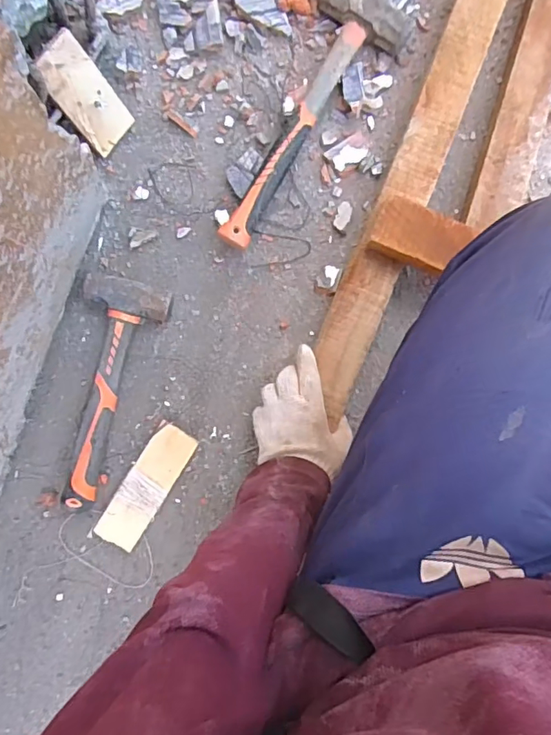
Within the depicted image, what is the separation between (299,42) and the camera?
636mm

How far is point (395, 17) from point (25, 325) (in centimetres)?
54.9

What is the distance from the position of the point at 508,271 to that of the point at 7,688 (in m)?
0.736

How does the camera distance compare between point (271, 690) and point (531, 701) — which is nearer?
point (531, 701)

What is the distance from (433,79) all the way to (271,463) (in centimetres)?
47.9

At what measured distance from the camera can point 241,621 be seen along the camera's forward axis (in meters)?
0.341

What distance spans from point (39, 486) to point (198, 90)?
1.736ft

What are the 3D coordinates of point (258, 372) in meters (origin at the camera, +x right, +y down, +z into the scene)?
(-0.021, 0.007, 0.640)

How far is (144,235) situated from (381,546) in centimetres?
46.6

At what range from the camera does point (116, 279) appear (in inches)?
23.38

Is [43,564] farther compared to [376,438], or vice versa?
[43,564]

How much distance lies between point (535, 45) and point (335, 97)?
0.782ft

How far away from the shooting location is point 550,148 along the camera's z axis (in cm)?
64.6

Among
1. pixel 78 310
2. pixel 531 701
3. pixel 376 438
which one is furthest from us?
pixel 78 310

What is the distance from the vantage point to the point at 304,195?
64.0 centimetres

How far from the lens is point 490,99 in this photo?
643 millimetres

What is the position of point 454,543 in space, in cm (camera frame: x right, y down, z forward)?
(11.8, 11.6, 33.7)

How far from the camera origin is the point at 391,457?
0.361 meters

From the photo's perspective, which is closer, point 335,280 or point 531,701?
point 531,701

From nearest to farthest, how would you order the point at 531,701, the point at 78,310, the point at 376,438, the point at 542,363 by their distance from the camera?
the point at 531,701 < the point at 542,363 < the point at 376,438 < the point at 78,310

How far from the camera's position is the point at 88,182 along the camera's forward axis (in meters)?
0.522

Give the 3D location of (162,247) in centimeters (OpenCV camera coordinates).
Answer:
(-14.0, -15.0, 63.6)

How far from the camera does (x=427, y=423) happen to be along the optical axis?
1.154 feet
